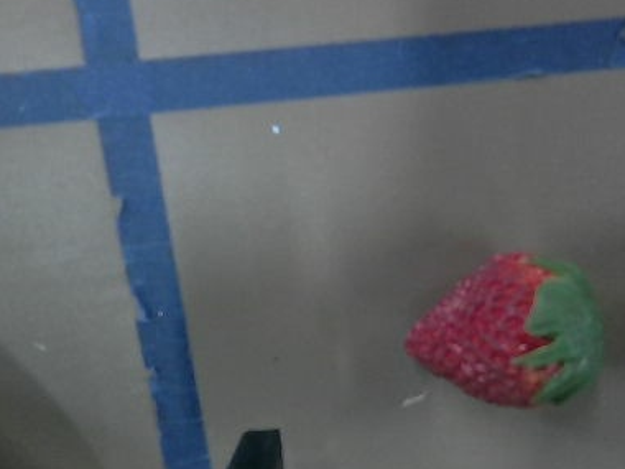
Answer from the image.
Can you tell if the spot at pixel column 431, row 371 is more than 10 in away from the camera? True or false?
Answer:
false
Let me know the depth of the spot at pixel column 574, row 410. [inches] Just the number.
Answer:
6.8
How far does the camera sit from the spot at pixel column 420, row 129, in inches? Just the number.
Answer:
6.1
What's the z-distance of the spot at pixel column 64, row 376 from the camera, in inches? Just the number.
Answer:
6.5
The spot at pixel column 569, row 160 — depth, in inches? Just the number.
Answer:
6.2
